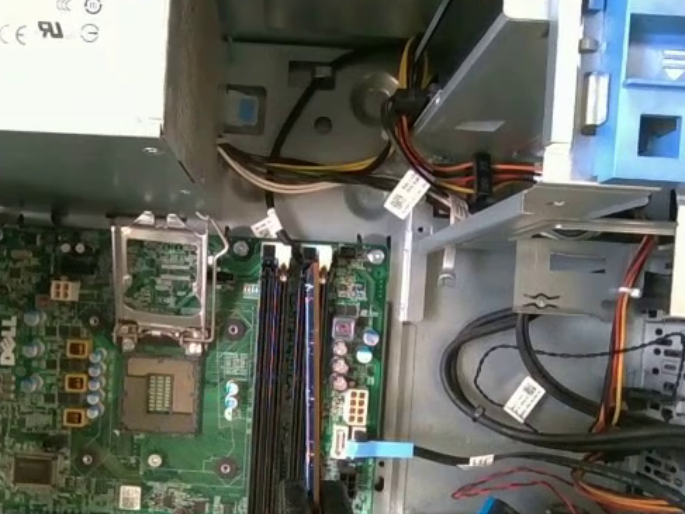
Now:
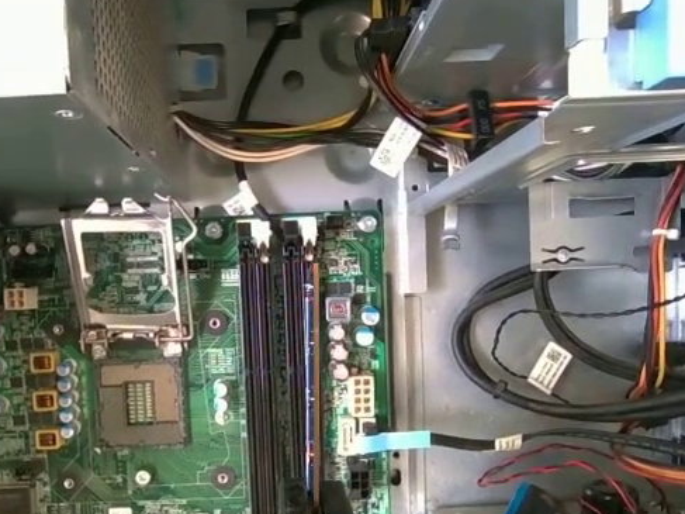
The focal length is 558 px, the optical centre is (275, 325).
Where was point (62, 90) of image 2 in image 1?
[156, 135]
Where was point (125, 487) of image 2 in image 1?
[138, 468]
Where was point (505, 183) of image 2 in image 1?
[496, 236]
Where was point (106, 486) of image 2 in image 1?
[120, 465]
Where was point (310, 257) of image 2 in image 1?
[323, 280]
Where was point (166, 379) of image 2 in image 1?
[185, 375]
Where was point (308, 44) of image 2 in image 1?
[340, 95]
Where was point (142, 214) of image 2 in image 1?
[183, 229]
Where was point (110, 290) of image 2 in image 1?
[144, 291]
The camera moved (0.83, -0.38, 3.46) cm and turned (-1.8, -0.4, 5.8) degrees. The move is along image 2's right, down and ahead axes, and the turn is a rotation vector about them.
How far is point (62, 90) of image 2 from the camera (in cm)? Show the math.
In image 1: (156, 135)
Lens distortion: small
With the camera's turn undone = (156, 135) rotated by (1.8, 0.4, -5.8) degrees = (139, 129)
Disparity in x = 139 - 62 = 77 px
Pixels from centre = 139 - 275 = -136 px
Depth = (focal length * move right - pixels from centre * move ahead) / disparity = (558 * 0.83 - (-136) * 3.46) / 77 = (463.14 - (-470.56)) / 77 = 933.7 / 77 = 12.1 cm
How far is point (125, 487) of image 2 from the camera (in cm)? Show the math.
In image 1: (138, 468)
Lens distortion: small
With the camera's turn undone = (138, 468) rotated by (1.8, 0.4, -5.8) degrees = (157, 462)
Disparity in x = 157 - 125 = 32 px
Pixels from centre = 157 - 275 = -118 px
Depth = (focal length * move right - pixels from centre * move ahead) / disparity = (558 * 0.83 - (-118) * 3.46) / 32 = (463.14 - (-408.28)) / 32 = 871.42 / 32 = 27.2 cm
